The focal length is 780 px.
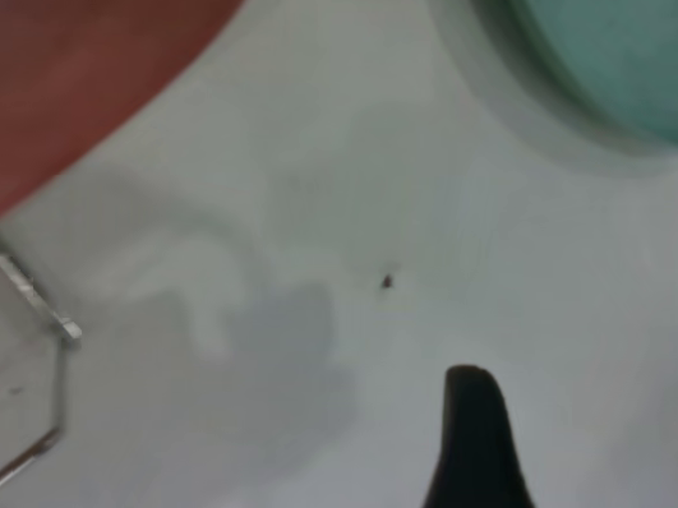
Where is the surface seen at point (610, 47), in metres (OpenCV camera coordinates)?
(0.111, -0.084, 0.319)

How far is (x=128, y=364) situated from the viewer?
0.798 ft

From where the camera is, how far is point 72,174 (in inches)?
9.36

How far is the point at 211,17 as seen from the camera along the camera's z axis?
244 millimetres

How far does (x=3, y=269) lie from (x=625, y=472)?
0.830ft

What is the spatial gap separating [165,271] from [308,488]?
8.9 cm

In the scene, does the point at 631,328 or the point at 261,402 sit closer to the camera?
the point at 261,402

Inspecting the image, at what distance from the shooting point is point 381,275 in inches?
11.05

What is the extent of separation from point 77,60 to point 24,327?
0.258 feet

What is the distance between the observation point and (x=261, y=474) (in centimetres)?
26.1

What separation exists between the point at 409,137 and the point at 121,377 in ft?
0.427

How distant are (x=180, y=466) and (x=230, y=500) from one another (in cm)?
2.1

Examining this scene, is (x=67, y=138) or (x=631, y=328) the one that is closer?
(x=67, y=138)

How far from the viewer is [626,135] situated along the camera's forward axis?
332 millimetres

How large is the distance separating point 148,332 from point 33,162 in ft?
0.204

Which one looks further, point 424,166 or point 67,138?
point 424,166

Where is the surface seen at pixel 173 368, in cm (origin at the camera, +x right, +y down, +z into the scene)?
(-5.2, 3.6, 24.9)

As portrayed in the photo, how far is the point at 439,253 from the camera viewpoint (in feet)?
0.955

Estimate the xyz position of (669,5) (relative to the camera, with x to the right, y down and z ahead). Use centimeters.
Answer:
(14.0, -10.6, 33.3)

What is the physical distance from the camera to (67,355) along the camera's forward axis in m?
0.236

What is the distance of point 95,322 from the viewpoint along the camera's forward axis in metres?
0.239
